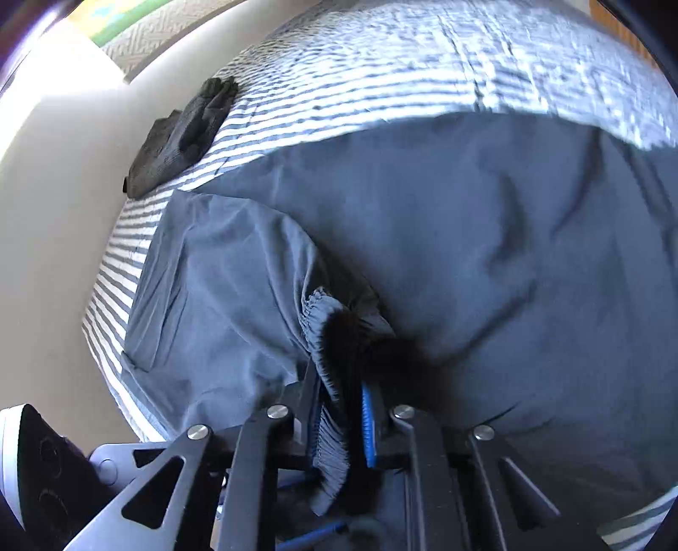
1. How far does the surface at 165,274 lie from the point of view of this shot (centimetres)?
22.3 cm.
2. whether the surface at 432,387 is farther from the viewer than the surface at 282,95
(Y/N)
N.
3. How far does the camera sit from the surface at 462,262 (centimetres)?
12.9 cm.
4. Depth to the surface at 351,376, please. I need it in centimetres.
10.7 cm.
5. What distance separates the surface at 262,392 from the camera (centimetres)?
14.8 cm.
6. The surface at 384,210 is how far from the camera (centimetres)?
15.6 cm.
